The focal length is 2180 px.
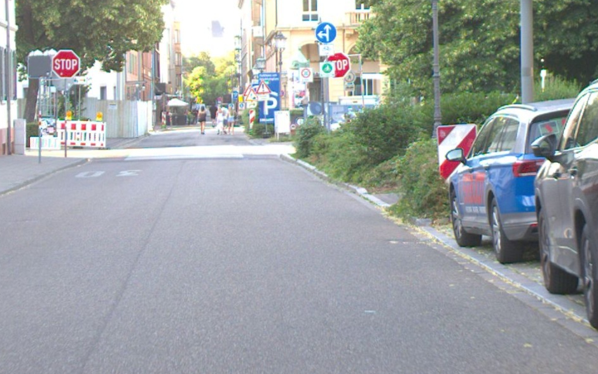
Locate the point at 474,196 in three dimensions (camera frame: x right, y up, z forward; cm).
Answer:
(185, -9, 2310)

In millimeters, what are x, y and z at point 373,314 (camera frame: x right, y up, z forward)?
(524, -893, 15411)

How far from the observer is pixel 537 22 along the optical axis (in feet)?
189

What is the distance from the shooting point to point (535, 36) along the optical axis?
58.2 metres

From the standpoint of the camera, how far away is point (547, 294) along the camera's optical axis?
17.2 metres

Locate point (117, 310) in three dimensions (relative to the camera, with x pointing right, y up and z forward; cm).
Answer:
(-132, -89, 1586)

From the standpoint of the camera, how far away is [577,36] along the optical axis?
57676 mm

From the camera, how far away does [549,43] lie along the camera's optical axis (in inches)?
2281

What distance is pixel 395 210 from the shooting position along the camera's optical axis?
98.5 ft

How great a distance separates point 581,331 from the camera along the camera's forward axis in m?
14.3

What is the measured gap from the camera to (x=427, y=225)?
2660cm

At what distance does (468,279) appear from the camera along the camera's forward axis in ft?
60.7
